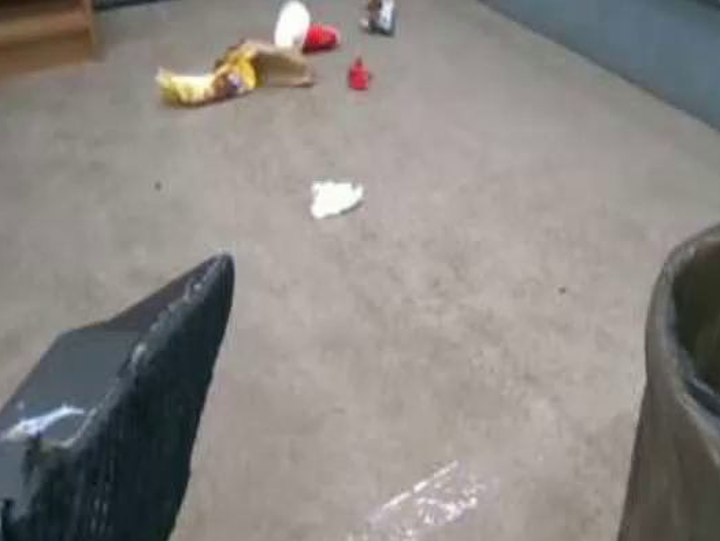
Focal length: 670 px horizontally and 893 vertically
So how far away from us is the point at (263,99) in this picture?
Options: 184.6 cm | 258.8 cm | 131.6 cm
131.6 cm
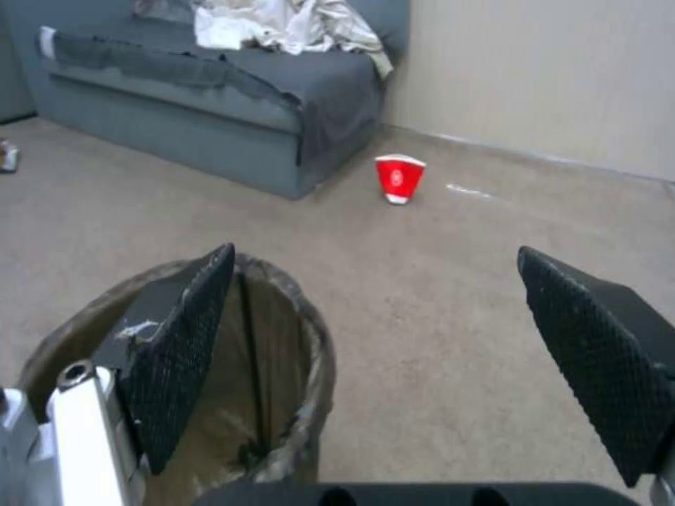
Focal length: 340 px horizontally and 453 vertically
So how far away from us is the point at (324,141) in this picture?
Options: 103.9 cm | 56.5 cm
103.9 cm
